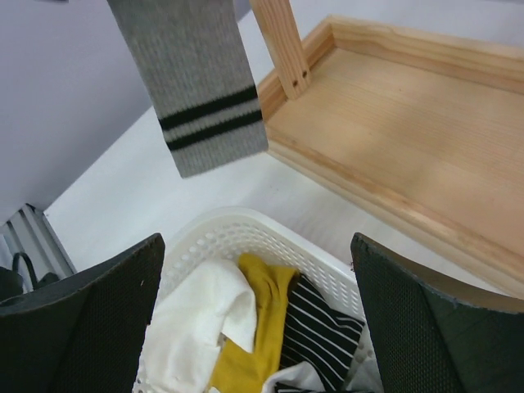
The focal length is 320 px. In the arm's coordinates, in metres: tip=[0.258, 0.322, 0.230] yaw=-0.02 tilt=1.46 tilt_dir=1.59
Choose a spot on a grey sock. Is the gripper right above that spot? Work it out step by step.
Grey sock: at (184, 42)
Spot straight below the gripper: (327, 325)
Error right in the image ≈ -0.037 m
Error up in the image ≈ 0.131 m
Image right, in the arm's axes = (cos(yaw), sin(yaw)) = (cos(-0.02), sin(-0.02)) = (1.000, -0.020)
Image up, in the arm's axes = (-sin(yaw), cos(yaw)) = (0.020, 1.000)
Move = error right × image right + error up × image up = -0.037 × (1.000, -0.020) + 0.131 × (0.020, 1.000) = (-0.034, 0.132) m
Target = tip + move = (0.258, 0.322) + (-0.034, 0.132) = (0.224, 0.454) m
Distance to move = √((-0.034)² + 0.132²) = 0.136 m
Lined up (within 0.02 m)? 0.136 ≥ 0.02, so no
